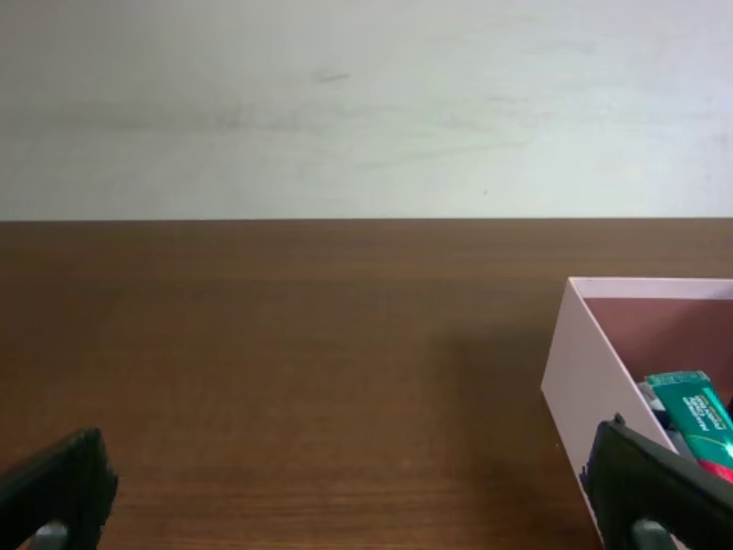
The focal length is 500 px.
remaining stroke from the jaw tips to the toothpaste tube at (683, 388):
15 centimetres
the toothpaste tube at (683, 388) horizontal offset from tool tip:
18 centimetres right
